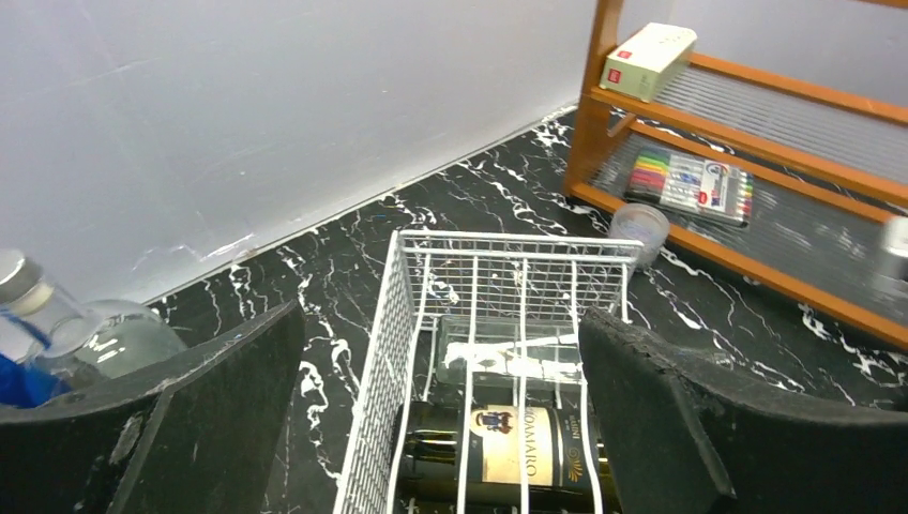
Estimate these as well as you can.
### Say how far the tool tip is from the dark wine bottle @ x=559, y=473. Measure in centimeters. Tell me briefly.
22.8 cm from the fingertips.

